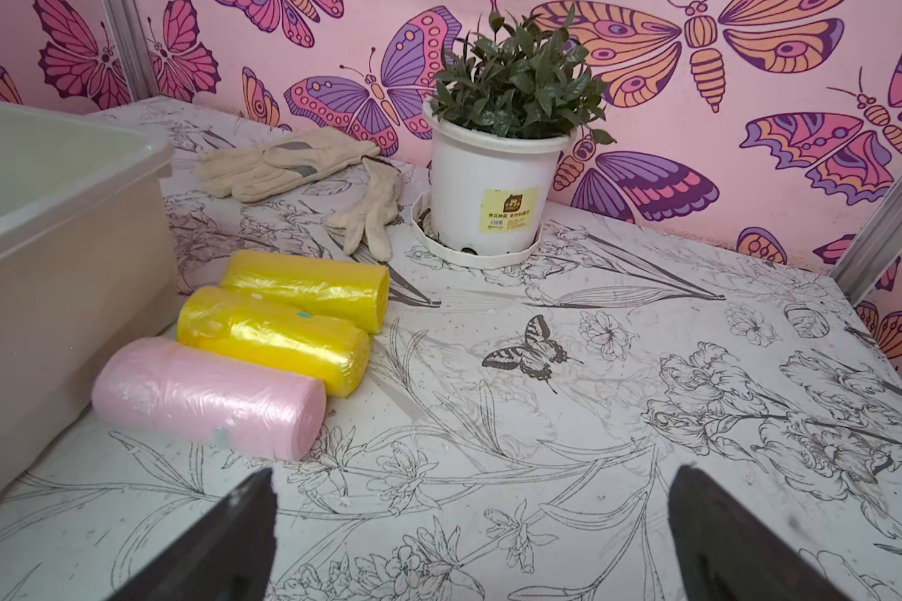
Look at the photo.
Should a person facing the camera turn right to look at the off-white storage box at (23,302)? yes
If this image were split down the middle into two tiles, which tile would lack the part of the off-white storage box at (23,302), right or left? right
